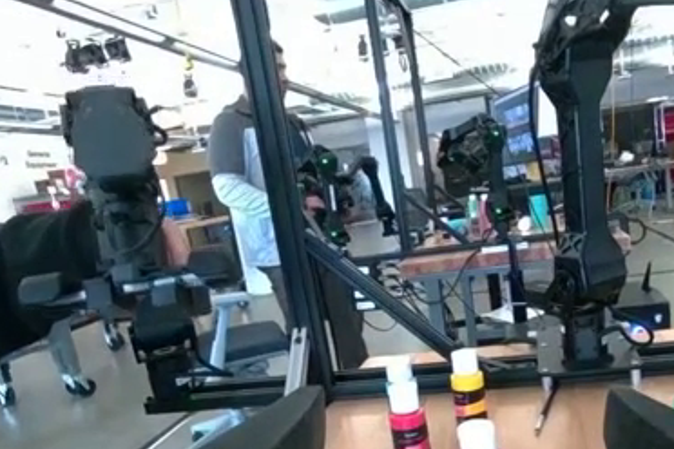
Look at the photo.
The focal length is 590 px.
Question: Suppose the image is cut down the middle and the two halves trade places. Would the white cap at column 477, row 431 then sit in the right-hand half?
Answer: No

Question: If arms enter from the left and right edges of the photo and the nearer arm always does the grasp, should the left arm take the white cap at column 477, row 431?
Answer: No

